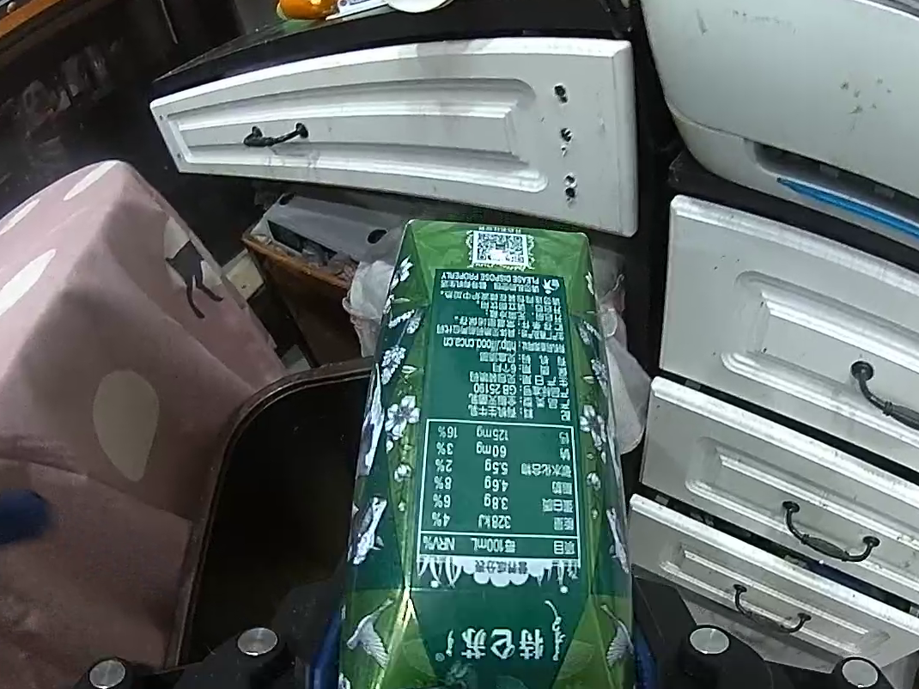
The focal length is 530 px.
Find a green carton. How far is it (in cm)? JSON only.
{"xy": [485, 637], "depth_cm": 7.1}
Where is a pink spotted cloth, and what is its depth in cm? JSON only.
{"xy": [94, 365], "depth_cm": 23.2}
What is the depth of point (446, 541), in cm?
7.7
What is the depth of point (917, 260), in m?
0.241
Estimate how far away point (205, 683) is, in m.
0.064
